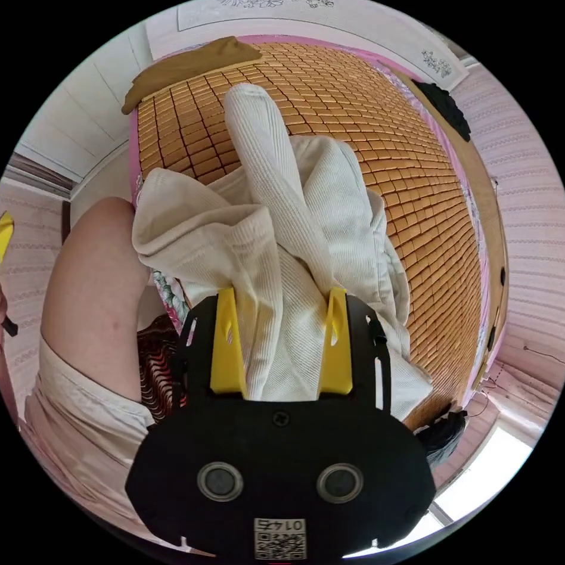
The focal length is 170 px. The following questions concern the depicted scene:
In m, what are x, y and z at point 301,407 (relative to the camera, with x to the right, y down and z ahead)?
(0.006, 0.041, 0.046)

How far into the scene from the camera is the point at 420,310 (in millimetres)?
306

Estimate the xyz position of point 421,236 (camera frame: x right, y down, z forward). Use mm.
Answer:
(306, -104, 289)

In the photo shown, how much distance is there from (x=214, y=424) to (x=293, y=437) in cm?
2.6

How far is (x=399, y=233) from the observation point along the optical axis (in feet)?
0.901

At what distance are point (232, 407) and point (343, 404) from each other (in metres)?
0.038

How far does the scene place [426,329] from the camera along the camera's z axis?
1.031 ft

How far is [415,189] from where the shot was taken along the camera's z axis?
275mm

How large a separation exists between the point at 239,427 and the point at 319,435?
0.083 ft

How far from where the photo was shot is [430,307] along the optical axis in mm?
313

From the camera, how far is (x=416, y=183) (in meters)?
0.275

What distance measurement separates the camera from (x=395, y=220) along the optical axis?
0.270m

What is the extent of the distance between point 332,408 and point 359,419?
10 mm

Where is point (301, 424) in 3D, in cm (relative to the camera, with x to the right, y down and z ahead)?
(0.6, 4.4, 4.1)

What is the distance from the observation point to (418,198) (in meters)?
0.279

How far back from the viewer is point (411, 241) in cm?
28.2
